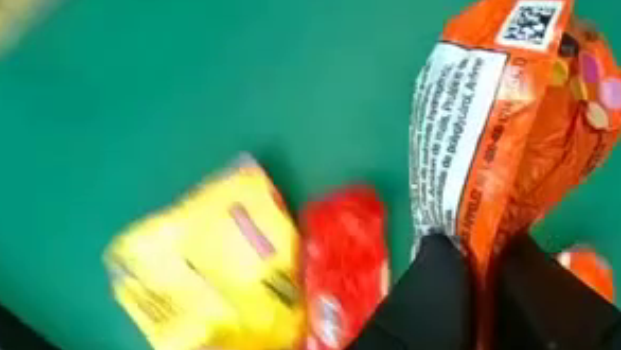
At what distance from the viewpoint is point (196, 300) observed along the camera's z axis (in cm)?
26.4

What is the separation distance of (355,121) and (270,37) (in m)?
0.043

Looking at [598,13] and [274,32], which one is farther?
[274,32]

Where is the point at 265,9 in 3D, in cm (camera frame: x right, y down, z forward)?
(-1.5, -5.9, 24.7)

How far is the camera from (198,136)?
0.860 feet

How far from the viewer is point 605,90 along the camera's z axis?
0.102 m

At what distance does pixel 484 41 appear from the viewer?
4.36 inches

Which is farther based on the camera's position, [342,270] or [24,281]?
[24,281]

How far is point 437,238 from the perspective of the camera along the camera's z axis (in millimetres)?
101

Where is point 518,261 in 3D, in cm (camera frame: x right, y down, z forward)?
(2.8, 1.2, 9.0)

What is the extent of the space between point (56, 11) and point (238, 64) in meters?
0.073

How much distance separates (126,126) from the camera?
268mm

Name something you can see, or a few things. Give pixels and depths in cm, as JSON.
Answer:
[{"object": "orange-red candy packet", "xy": [513, 111], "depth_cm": 9.9}]

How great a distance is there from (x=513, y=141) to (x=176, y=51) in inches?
7.22

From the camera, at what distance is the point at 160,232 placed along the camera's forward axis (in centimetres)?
25.8

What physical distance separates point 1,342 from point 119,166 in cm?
8.4

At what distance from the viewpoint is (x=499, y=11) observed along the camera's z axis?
11.4 centimetres

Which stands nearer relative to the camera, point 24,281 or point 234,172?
point 234,172
